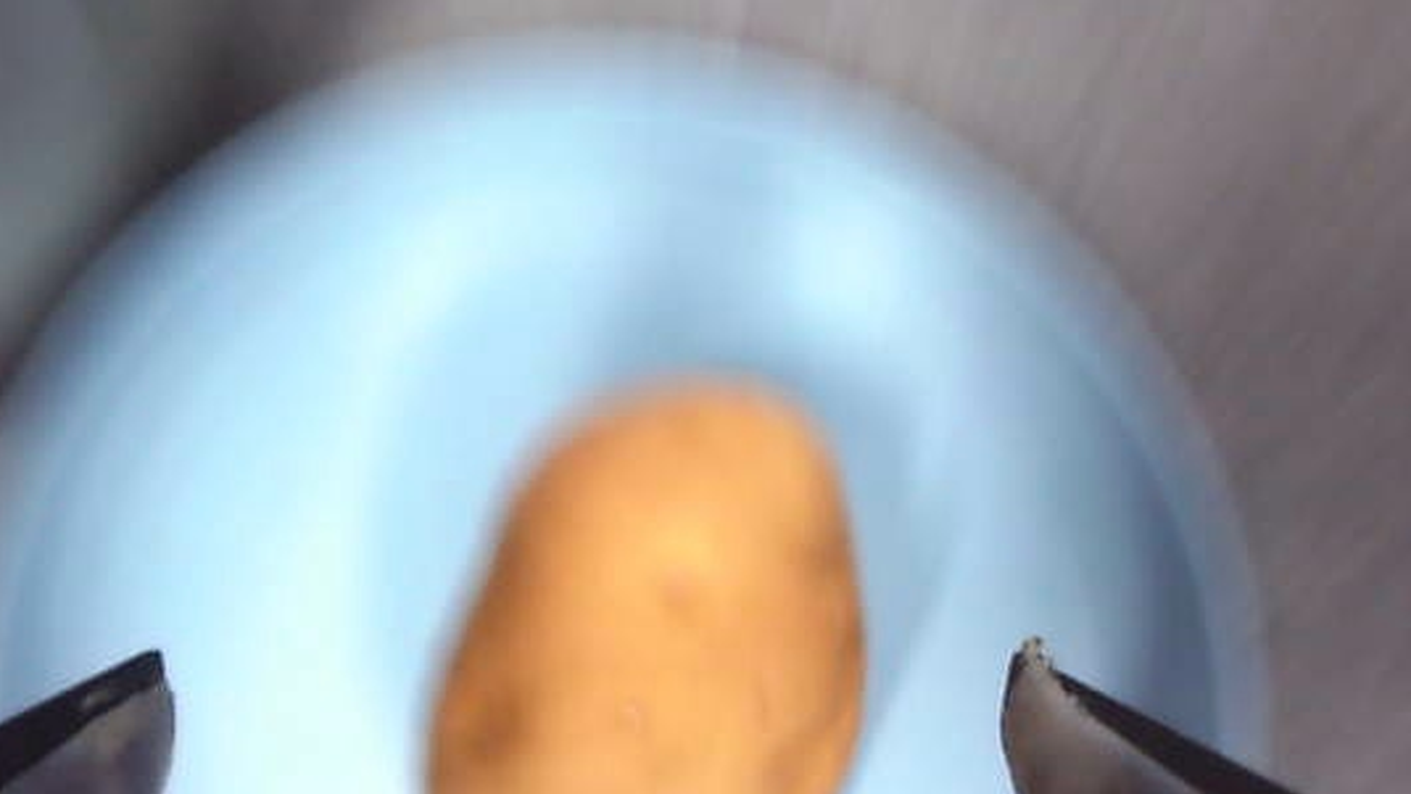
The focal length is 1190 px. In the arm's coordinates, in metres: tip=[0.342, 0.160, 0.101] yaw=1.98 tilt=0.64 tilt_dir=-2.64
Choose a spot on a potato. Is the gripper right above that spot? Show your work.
Potato: at (650, 697)
Going straight down, the gripper lands at: (603, 699)
Gap right in the image ≈ 0.007 m
Gap up in the image ≈ 0.000 m
Image right, in the arm's axes = (cos(yaw), sin(yaw)) = (cos(1.98), sin(1.98)) = (-0.398, 0.917)
Image up, in the arm's axes = (-sin(yaw), cos(yaw)) = (-0.917, -0.398)
Move = gap right × image right + gap up × image up = 0.007 × (-0.398, 0.917) + 0.000 × (-0.917, -0.398) = (-0.003, 0.006) m
New position = tip + move = (0.342, 0.160) + (-0.003, 0.006) = (0.339, 0.166) m
Length of the move = √((-0.003)² + 0.006²) = 0.007 m
Lined up (within 0.02 m)? 0.007 < 0.02, so yes
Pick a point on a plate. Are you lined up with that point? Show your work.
Plate: at (254, 486)
Going straight down, the gripper lands at: (603, 699)
Gap right in the image ≈ -0.068 m
Gap up in the image ≈ 0.042 m
Image right, in the arm's axes = (cos(yaw), sin(yaw)) = (cos(1.98), sin(1.98)) = (-0.398, 0.917)
Image up, in the arm's axes = (-sin(yaw), cos(yaw)) = (-0.917, -0.398)
Move = gap right × image right + gap up × image up = -0.068 × (-0.398, 0.917) + 0.042 × (-0.917, -0.398) = (-0.011, -0.079) m
New position = tip + move = (0.342, 0.160) + (-0.011, -0.079) = (0.331, 0.081) m
Length of the move = √((-0.011)² + (-0.079)²) = 0.080 m
Lined up (within 0.02 m)? 0.080 ≥ 0.02, so no
